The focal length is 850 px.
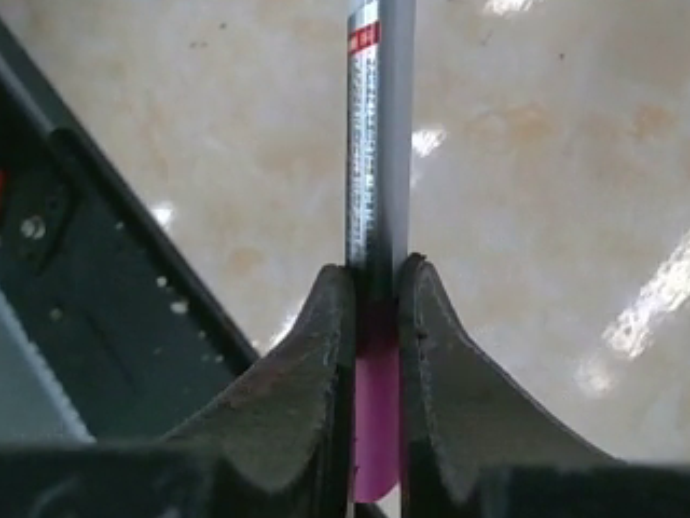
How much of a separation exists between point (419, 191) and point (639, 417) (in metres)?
0.124

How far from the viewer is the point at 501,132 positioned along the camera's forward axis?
0.325 m

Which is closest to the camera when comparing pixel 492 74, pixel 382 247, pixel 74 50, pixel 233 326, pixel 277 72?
pixel 382 247

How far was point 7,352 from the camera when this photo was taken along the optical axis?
0.565 meters

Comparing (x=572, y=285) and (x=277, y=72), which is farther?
(x=277, y=72)

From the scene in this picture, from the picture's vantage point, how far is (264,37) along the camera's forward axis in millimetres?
397

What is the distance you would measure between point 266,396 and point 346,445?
0.016 metres

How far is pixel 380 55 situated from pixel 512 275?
21.7cm

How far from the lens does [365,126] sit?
131 millimetres

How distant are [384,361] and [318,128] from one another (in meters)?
0.290

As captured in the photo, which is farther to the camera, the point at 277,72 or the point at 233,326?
the point at 233,326

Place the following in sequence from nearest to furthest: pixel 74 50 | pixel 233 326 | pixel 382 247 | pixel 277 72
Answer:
pixel 382 247 → pixel 277 72 → pixel 233 326 → pixel 74 50

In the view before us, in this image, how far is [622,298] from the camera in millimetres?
304

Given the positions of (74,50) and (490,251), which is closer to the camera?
(490,251)

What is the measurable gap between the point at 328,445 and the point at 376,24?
0.069 m

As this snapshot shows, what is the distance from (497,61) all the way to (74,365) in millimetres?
323

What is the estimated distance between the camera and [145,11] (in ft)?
1.473

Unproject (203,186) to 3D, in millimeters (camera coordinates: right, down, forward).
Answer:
(-71, -38, 437)

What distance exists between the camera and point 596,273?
309mm

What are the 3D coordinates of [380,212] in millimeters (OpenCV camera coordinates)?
(6, -8, 137)

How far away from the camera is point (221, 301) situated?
438mm

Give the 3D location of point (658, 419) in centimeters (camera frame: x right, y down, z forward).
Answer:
(11.2, 5.7, 30.2)

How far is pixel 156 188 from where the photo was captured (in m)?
0.460
